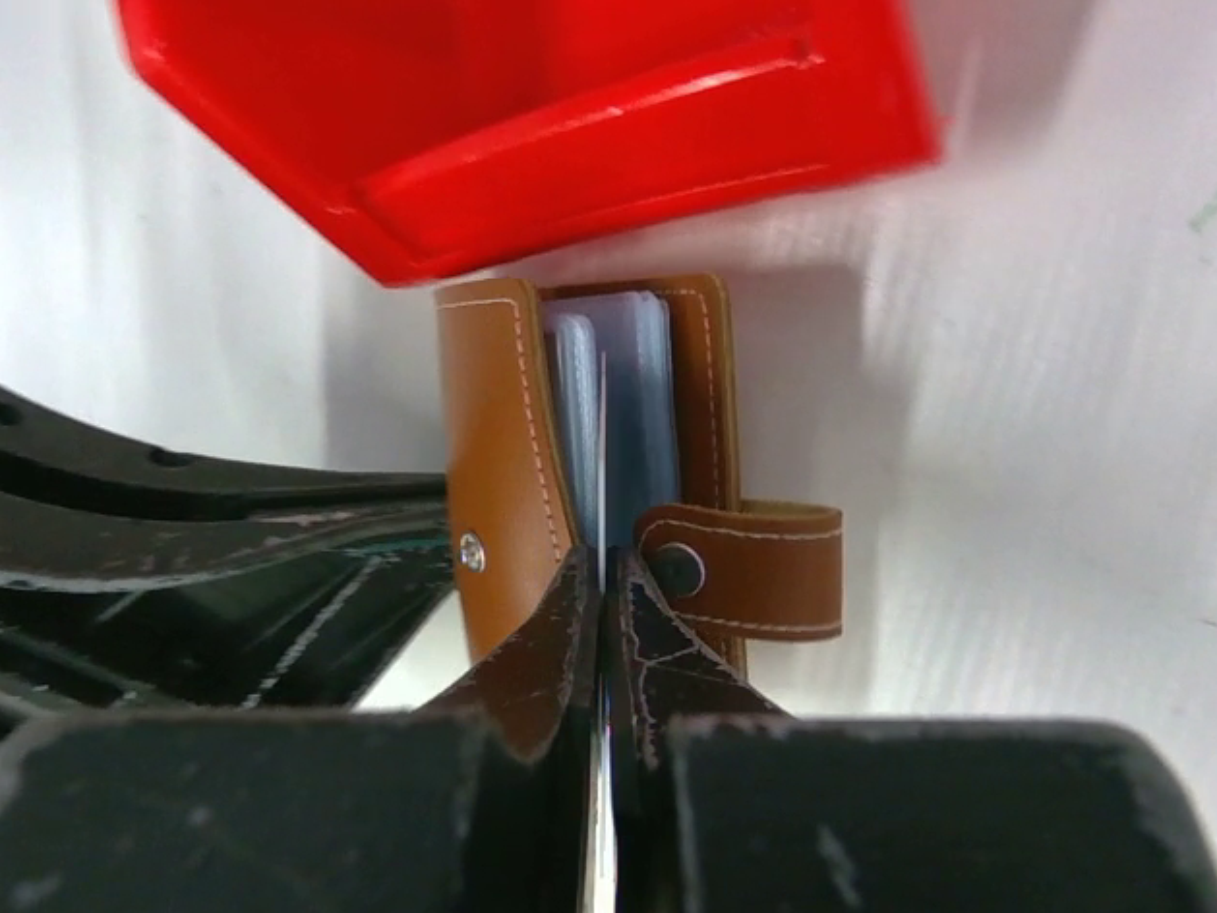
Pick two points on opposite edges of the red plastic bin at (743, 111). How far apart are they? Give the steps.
True size ~ 12.4 cm
Opposite edges: (217, 142), (937, 142)
Size in pixels = 937 - 217 = 720 px
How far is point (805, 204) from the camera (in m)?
0.16
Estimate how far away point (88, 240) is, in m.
0.30
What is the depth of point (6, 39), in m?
0.30
